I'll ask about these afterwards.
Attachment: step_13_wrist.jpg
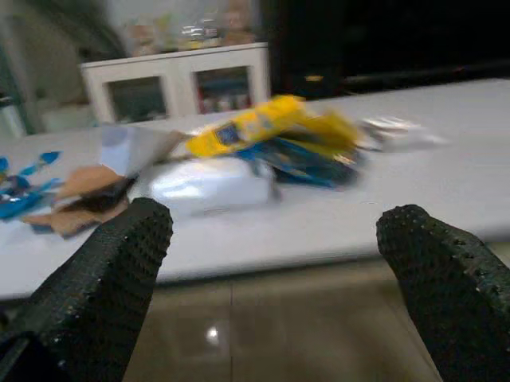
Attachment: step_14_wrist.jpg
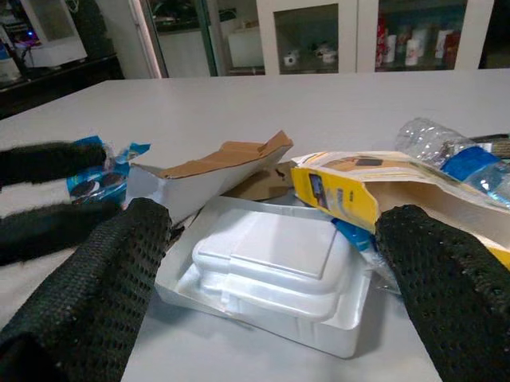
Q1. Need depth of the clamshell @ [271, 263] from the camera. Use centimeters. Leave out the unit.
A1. 21.1

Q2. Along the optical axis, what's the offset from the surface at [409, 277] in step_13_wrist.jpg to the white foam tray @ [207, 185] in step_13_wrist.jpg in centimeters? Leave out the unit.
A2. 24.8

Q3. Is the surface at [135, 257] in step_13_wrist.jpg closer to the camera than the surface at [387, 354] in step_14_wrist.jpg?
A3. Yes

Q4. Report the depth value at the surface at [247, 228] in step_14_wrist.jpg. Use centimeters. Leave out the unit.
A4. 24.5

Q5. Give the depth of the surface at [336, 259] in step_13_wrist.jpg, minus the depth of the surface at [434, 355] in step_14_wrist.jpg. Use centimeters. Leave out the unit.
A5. 18.1

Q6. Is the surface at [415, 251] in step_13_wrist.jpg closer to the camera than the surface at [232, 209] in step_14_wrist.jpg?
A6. Yes

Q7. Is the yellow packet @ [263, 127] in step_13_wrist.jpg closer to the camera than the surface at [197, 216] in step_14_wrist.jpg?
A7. No

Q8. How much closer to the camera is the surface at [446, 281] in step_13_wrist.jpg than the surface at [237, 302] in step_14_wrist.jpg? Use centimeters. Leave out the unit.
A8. 12.9

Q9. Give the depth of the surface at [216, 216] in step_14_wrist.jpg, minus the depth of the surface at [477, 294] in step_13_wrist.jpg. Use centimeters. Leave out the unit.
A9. 20.6

